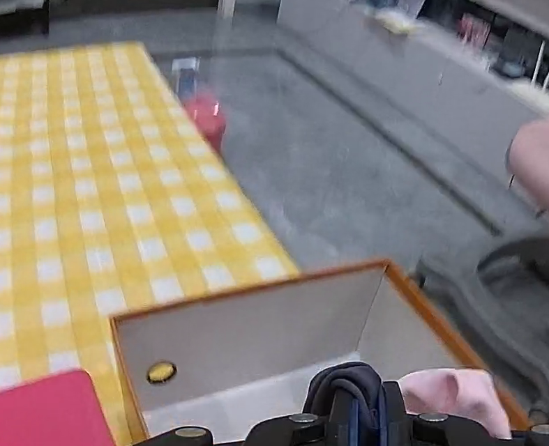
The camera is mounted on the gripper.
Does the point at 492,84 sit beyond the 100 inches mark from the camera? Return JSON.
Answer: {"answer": false}
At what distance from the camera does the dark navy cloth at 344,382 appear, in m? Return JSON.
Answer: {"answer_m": 0.129}
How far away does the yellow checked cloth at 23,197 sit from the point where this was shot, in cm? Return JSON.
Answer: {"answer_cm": 56.0}
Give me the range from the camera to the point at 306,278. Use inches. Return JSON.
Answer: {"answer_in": 13.8}
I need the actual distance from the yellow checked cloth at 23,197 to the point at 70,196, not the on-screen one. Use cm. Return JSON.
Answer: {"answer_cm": 5.9}
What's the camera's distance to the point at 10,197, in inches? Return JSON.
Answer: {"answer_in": 21.8}
